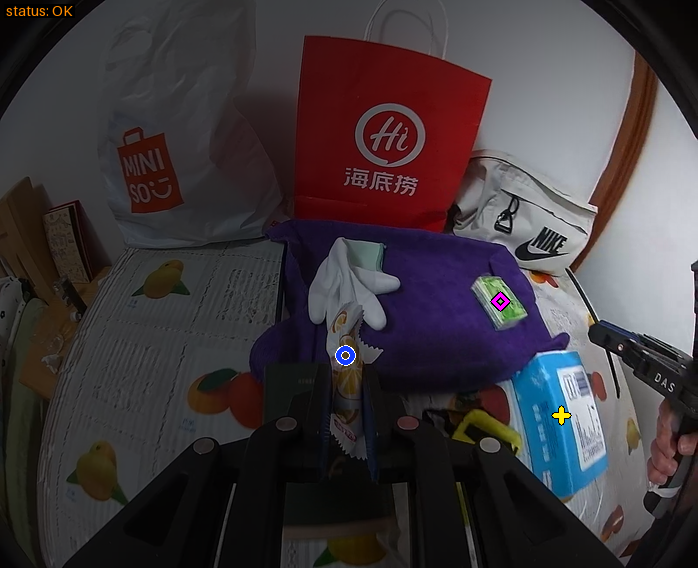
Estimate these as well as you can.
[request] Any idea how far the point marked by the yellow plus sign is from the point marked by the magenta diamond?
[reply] 0.168m.
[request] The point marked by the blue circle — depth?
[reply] 0.123m.
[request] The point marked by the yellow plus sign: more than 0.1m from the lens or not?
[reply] Yep.
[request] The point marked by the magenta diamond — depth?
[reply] 0.305m.
